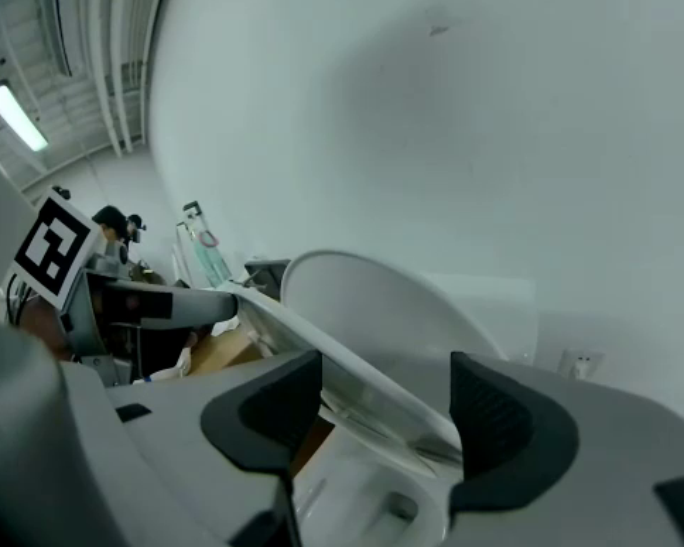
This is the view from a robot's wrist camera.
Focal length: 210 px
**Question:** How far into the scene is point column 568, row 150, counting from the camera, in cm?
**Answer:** 14.4 cm.

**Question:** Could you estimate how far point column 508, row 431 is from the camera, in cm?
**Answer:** 5.8 cm.

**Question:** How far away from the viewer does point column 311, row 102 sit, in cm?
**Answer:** 36.8 cm.

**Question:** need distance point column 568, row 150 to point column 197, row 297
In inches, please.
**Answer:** 16.8 in.

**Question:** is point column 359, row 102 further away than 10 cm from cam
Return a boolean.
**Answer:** True

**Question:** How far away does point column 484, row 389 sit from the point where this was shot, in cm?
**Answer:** 7.4 cm.

